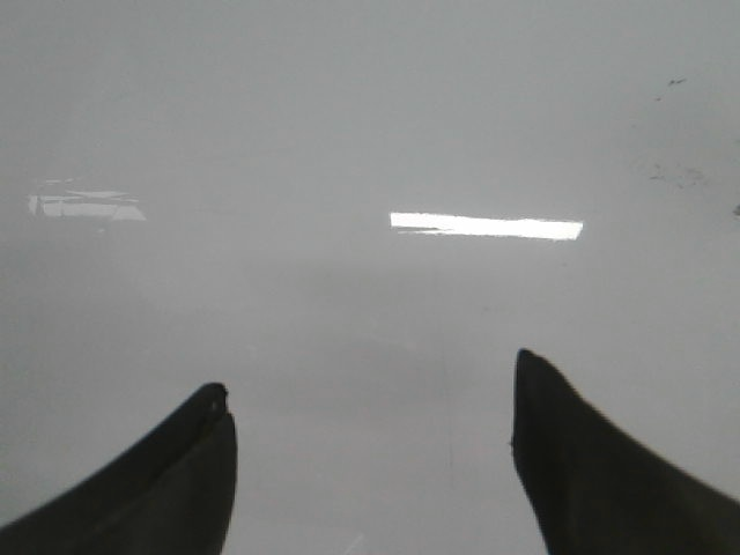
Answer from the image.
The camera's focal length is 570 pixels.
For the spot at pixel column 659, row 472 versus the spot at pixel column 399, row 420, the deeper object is the spot at pixel column 399, row 420.
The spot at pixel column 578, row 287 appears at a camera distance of 35.8 centimeters.
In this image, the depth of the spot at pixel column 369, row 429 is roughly 37.1 centimeters.
